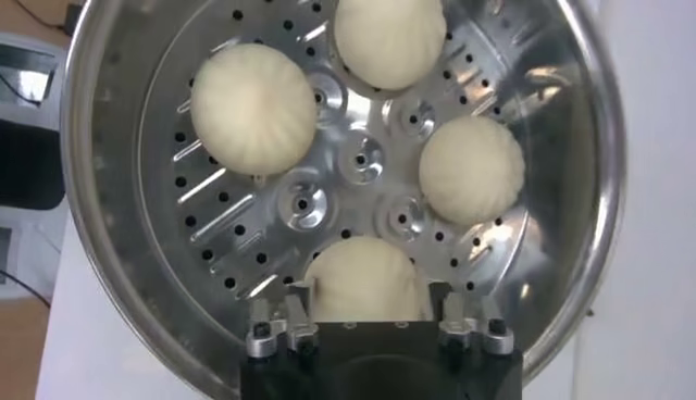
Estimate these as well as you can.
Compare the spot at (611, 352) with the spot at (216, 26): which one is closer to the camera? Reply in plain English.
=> It's the spot at (216, 26).
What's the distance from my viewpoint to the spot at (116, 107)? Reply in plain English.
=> About 188 mm from the camera.
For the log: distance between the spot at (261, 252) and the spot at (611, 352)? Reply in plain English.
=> It comes to 486 mm.
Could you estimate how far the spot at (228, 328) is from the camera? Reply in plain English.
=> The depth is 235 mm.
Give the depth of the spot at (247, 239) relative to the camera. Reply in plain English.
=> That's 234 mm.
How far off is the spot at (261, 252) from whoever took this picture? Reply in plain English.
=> Somewhere near 236 mm.
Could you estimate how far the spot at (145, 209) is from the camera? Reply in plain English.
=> That's 212 mm.
